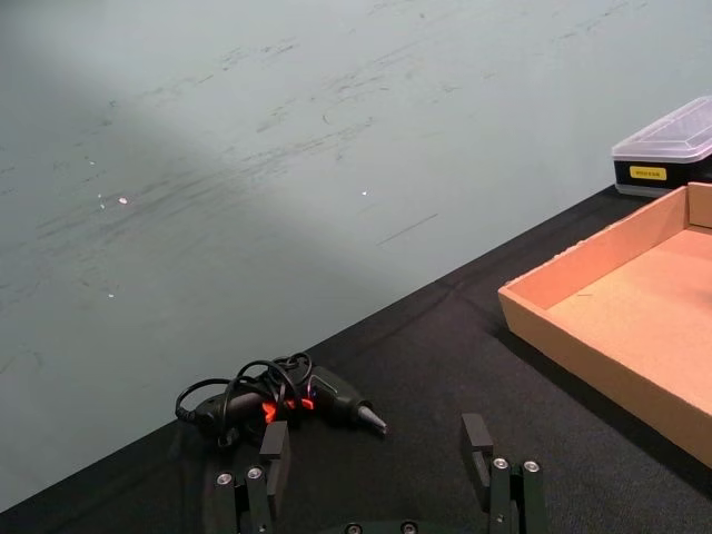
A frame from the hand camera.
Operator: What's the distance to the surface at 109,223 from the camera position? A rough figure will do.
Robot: That's 595 millimeters.
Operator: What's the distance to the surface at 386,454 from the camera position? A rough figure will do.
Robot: That's 286 millimeters.
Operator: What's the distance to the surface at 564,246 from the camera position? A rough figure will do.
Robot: That's 424 millimeters.
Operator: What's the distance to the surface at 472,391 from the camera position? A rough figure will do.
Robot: That's 308 millimeters.
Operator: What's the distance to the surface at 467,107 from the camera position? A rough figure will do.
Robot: That's 699 millimeters.
